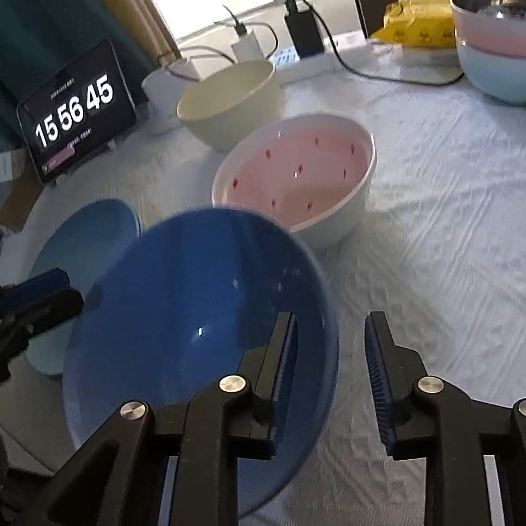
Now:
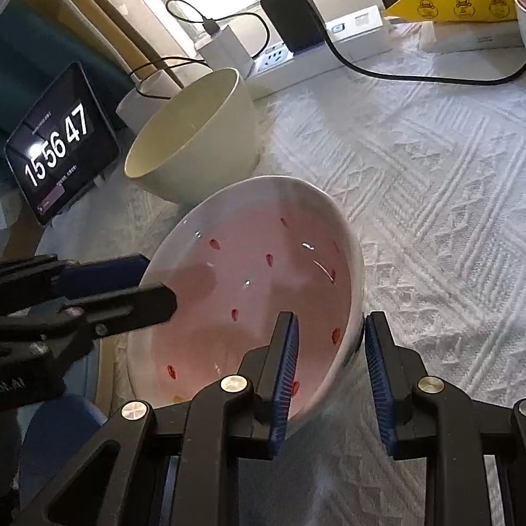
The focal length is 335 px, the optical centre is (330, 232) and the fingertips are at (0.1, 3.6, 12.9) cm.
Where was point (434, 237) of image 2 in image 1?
[401, 159]
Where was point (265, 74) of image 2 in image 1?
[278, 70]
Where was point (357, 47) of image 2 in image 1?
[349, 57]
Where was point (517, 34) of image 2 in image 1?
[456, 56]
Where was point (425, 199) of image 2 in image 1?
[395, 141]
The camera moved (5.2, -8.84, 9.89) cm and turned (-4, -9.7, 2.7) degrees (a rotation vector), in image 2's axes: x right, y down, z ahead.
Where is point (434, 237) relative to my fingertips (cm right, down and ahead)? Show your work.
Same point in image 1: (401, 159)
Lens distortion: small
With the camera's turn undone = (401, 159) rotated by (4, 9.7, -2.7) degrees = (461, 125)
Disparity in y = 125 − 237 = -112 px
Pixels from centre = 125 − 232 = -107 px
Depth = (focal length × move down − pixels from centre × move ahead) / disparity = (335 × (-8.84) − (-107) × 9.89) / (-112) = (-2961.4 − (-1058.23)) / (-112) = -1903.17 / (-112) = 17.0 cm
Right of the camera ≈ 5.5 cm
Down from the camera ≈ 0.2 cm
Offset = (right, down, depth) − fingertips = (5.5, 0.2, 17.0) − (0.1, 3.6, 12.9) = (5.4, -3.4, 4.1) cm
Would the fingertips close on that exact spot? no
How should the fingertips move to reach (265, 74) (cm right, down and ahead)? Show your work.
Same point in image 1: (278, 70)
Lens distortion: large, but it has little effect on this depth
With the camera's turn undone = (278, 70) rotated by (4, 9.7, -2.7) degrees = (326, 44)
Disparity in x = 326 − 265 = 61 px
Pixels from centre = 326 − 330 = -4 px
Depth = (focal length × move right − pixels from centre × move ahead) / disparity = (335 × 5.2 − (-4) × 9.89) / 61 = (1742 − (-39.56)) / 61 = 1781.56 / 61 = 29.2 cm
Right of the camera ≈ -6.2 cm
Down from the camera ≈ -15.2 cm
Offset = (right, down, depth) − fingertips = (-6.2, -15.2, 29.2) − (0.1, 3.6, 12.9) = (-6.3, -18.8, 16.3) cm
Would the fingertips close on that exact spot? no
